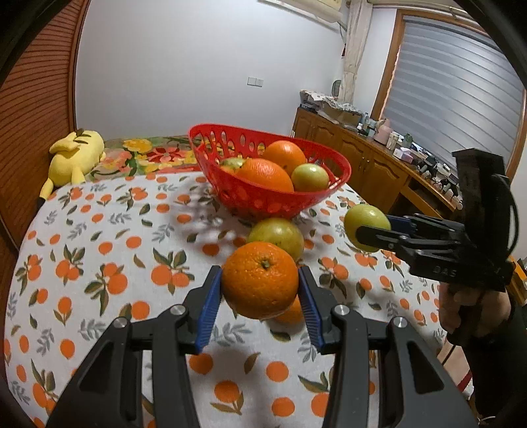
1. width of the orange? Reply in plain English.
That'd be about 0.04 m.
2. i need the depth for the orange
Reply in plain English.
0.10 m or so.
